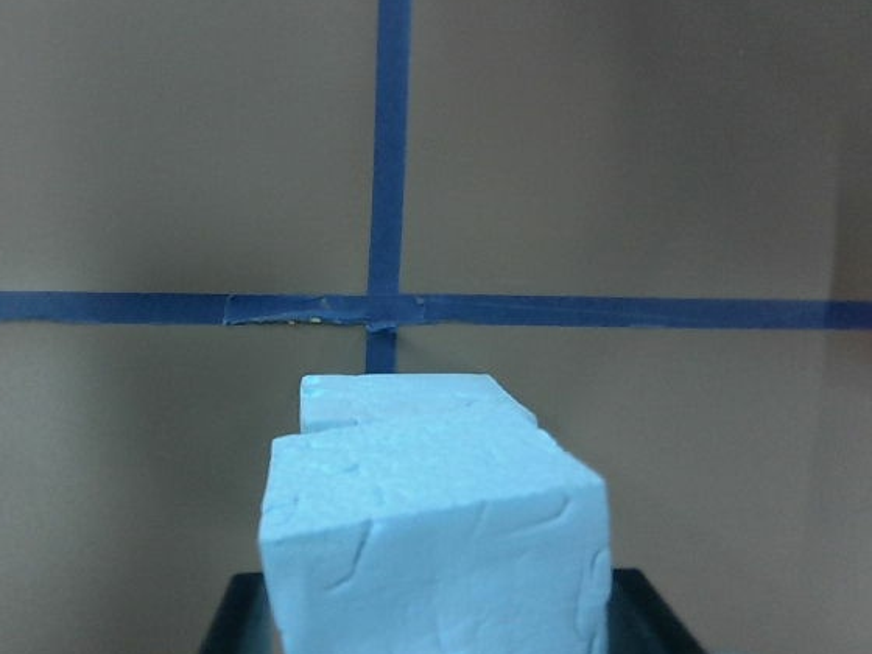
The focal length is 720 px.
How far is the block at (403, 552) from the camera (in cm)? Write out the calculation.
Real size ≈ 6.3 cm
Edge pixels: (262, 552), (608, 552)
Size in pixels = 608 − 262 = 346 px
Depth = focal length × real size ÷ size in pixels = 720 × 6.3 ÷ 346 = 13.1 cm
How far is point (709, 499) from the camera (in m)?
0.250
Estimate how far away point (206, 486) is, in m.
0.237
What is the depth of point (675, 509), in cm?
24.9
